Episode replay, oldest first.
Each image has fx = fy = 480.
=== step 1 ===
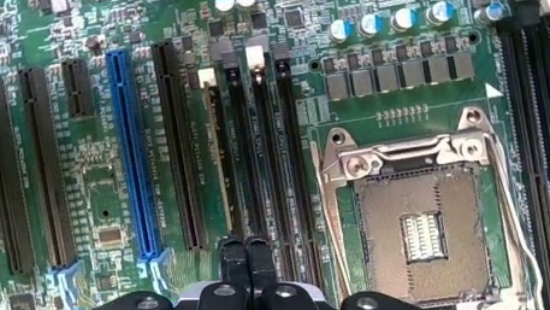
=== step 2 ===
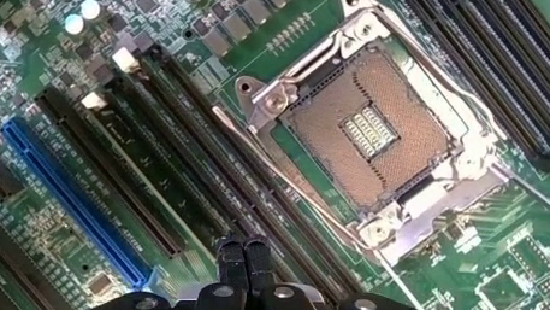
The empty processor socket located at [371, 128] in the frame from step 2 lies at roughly 0.198 m from the camera.
